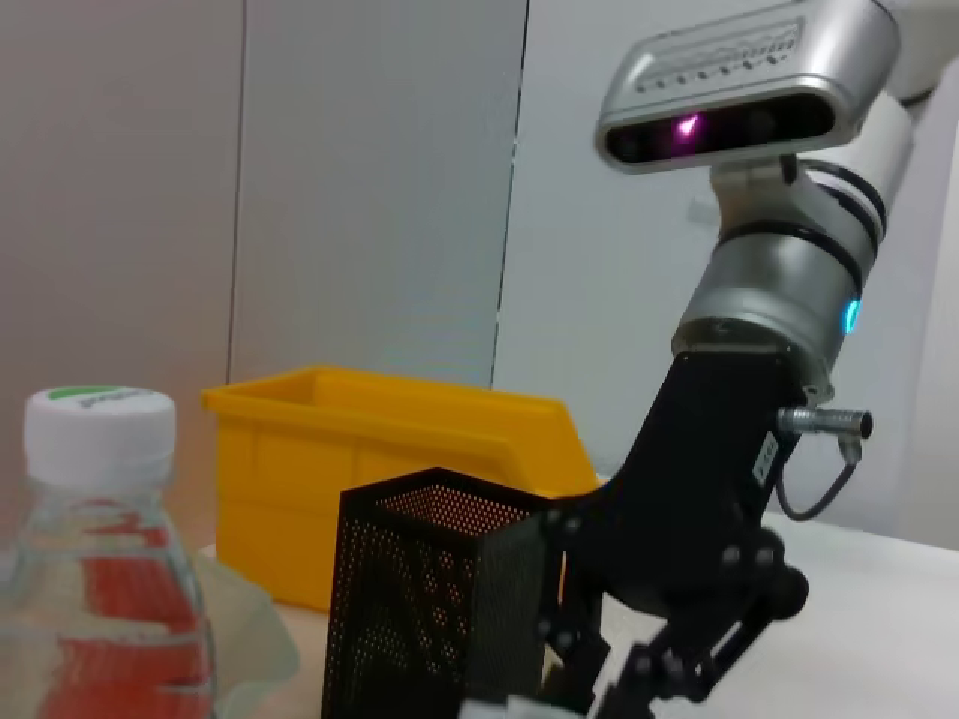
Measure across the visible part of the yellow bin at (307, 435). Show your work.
Physical size ≈ 22.9 cm
Edges: (219, 510), (578, 434)
Size in the image = √((578 - 219)² + (510 - 434)²) = 367 px
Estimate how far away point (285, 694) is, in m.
0.441
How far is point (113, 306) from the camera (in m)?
0.522
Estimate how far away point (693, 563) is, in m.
0.289
